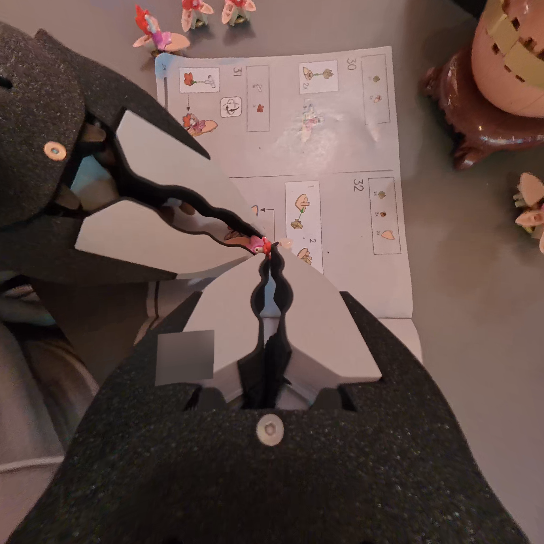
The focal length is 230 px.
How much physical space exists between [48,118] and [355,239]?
6.28 inches

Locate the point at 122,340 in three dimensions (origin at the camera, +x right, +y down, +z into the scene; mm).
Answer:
(-105, 49, 161)

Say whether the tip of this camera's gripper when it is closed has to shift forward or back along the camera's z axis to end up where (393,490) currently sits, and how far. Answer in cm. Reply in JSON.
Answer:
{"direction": "back", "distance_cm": 10.2}

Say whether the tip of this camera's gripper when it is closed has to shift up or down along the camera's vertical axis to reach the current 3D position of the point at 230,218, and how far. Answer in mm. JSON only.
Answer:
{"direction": "up", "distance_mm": 21}

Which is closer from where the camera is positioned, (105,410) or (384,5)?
(105,410)

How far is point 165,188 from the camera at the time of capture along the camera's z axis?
10.9 cm

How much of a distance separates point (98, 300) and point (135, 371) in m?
0.133

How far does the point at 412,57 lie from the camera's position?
0.552 feet

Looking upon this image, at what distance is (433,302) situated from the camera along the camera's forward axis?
0.483 feet

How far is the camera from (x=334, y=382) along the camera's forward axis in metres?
0.063

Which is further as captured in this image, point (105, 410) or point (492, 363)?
point (492, 363)

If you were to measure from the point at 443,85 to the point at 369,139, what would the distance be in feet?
0.156

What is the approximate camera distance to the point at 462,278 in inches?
5.81

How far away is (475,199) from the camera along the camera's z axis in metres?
0.153

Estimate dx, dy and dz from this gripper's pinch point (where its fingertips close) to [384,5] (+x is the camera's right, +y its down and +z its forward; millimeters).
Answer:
(88, -194, 32)

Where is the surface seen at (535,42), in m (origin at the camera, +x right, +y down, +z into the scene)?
(0.110, -0.096, 0.095)

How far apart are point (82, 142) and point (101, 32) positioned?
7.64 inches

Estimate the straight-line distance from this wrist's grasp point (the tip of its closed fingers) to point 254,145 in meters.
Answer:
0.088

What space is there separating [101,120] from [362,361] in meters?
0.136

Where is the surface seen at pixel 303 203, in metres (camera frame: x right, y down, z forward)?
(0.023, -0.048, 0.162)

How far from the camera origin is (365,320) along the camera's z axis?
3.21 inches

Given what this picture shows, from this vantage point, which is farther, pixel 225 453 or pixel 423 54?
pixel 423 54

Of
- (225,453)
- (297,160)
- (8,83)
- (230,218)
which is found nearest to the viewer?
(225,453)

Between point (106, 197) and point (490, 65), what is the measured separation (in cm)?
20.1

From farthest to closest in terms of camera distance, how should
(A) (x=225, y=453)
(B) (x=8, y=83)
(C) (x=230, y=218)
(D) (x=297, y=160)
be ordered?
(D) (x=297, y=160) → (C) (x=230, y=218) → (B) (x=8, y=83) → (A) (x=225, y=453)

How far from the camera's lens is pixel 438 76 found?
149 millimetres

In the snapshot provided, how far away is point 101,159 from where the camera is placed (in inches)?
4.28
